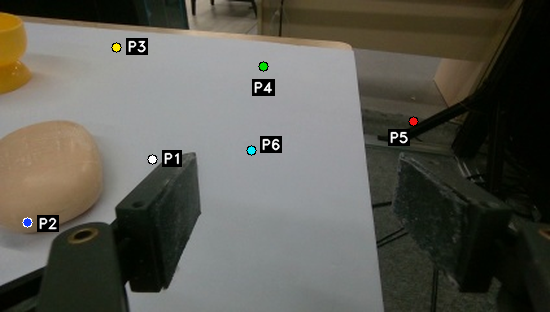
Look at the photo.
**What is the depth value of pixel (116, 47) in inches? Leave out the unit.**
15.3

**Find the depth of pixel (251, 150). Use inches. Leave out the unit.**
7.9

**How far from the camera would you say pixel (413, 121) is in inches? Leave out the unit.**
42.0

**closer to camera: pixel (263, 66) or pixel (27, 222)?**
pixel (27, 222)

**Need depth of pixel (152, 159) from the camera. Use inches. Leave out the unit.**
7.7

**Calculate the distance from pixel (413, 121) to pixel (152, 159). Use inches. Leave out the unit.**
42.3

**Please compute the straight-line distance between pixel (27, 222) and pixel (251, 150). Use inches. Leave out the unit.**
5.0

